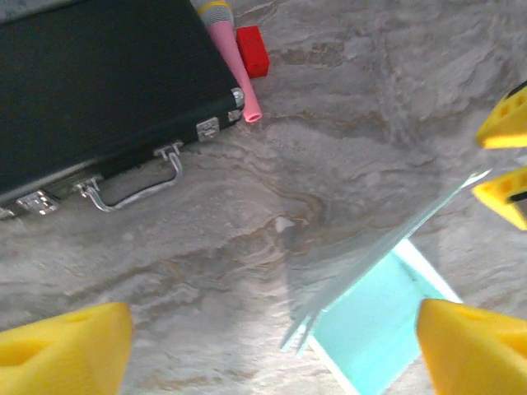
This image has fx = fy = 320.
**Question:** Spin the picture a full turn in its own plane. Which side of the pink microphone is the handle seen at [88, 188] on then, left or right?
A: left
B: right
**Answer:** A

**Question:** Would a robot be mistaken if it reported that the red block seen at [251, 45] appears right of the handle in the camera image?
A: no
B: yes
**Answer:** A

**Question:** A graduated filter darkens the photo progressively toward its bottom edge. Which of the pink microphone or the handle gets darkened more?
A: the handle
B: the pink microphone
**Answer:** A

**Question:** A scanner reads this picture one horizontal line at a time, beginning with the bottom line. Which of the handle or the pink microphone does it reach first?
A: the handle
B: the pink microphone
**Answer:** A

